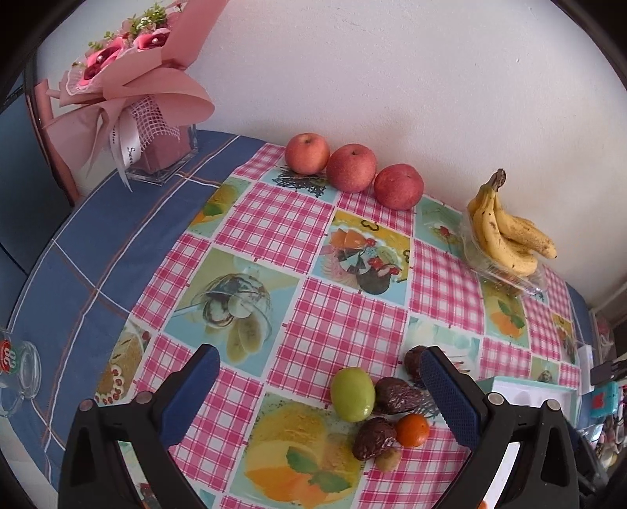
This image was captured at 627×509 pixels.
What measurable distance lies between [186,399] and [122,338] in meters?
0.20

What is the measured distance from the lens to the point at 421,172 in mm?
367

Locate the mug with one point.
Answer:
[18,368]

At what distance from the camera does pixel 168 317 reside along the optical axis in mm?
214

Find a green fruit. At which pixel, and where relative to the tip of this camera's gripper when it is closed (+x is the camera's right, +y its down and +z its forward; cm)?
[352,394], offset (2.9, 6.2, 4.8)

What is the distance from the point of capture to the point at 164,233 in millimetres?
264

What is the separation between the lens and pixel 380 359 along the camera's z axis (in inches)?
9.07

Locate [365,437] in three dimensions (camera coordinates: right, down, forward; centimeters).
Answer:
(4.1, 13.8, 16.8)

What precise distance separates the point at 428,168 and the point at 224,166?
13.66 inches

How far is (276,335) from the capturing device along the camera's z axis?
22.7cm

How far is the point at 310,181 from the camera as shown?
0.35 m

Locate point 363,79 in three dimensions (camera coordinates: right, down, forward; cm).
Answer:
(7.1, -30.3, 27.4)

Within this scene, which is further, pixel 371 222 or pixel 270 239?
pixel 371 222

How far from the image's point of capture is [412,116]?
0.975 feet

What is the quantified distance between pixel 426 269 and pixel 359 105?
27.7cm

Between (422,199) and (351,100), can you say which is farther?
(422,199)

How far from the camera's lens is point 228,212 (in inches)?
11.45

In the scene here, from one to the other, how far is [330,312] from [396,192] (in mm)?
198

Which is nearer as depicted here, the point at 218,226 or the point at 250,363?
the point at 250,363

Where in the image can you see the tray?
(525, 392)
